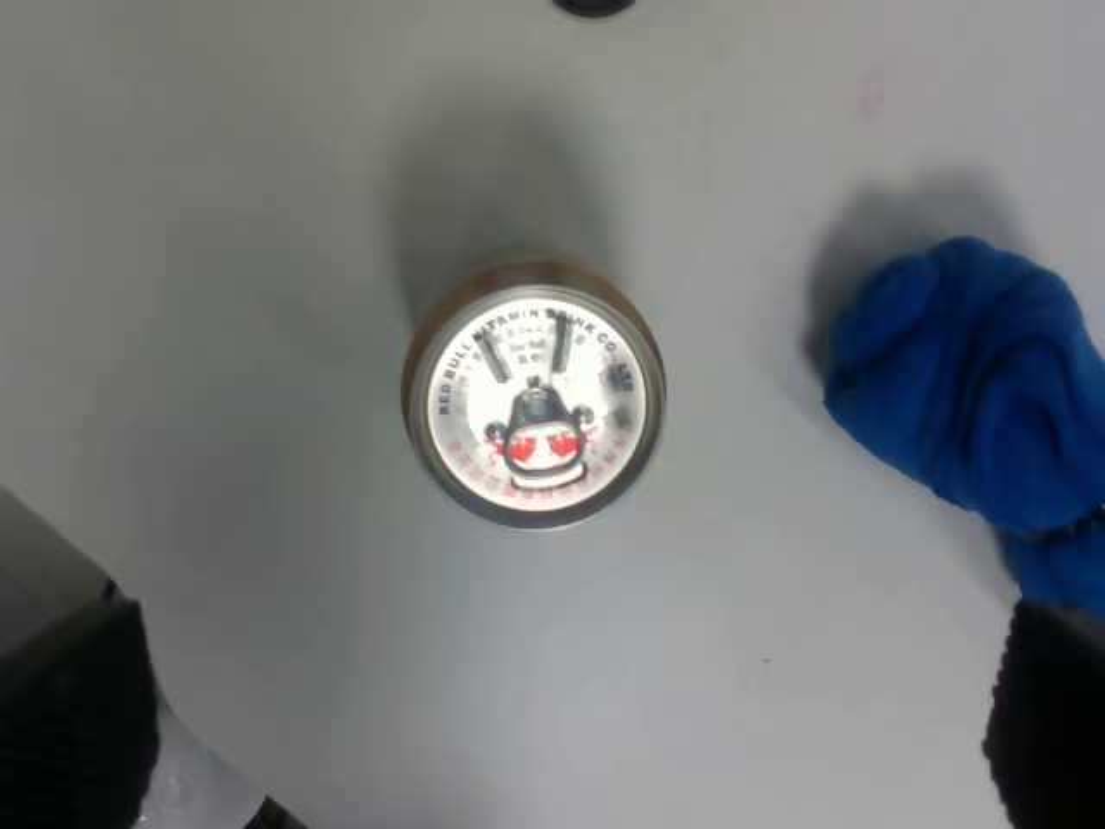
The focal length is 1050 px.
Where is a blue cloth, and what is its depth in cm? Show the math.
Position in the image: (969, 375)
Endpoints: (931, 486), (1045, 270)
Size in pixels = sqrt((1045 - 931)^2 + (486 - 270)^2) = 244 px
Actual size: about 6.8 cm
Depth = focal length * actual size / size in pixels = 1050 * 6.8 / 244 = 29.3 cm
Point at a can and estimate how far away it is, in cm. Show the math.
Position in the image: (536, 392)
Endpoints: (442, 489), (629, 302)
Size in pixels = sqrt((629 - 442)^2 + (489 - 302)^2) = 264 px
Actual size: about 6.1 cm
Depth = focal length * actual size / size in pixels = 1050 * 6.1 / 264 = 24.3 cm
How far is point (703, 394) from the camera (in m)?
0.34
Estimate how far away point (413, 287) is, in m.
0.32
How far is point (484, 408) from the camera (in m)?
0.24
